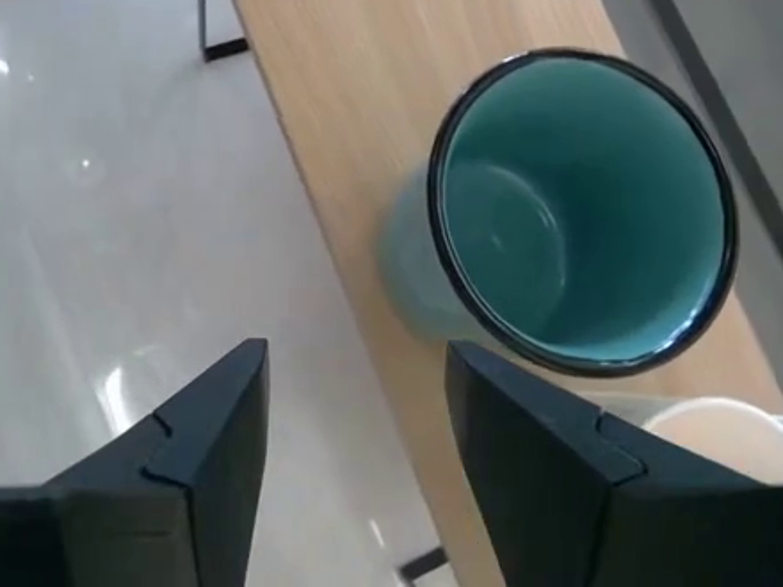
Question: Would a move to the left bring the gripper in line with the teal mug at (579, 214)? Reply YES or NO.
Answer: NO.

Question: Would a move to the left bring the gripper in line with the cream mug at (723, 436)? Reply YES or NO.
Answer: NO.

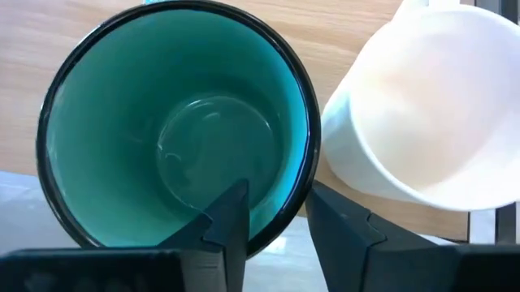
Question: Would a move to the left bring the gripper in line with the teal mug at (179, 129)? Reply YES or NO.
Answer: YES.

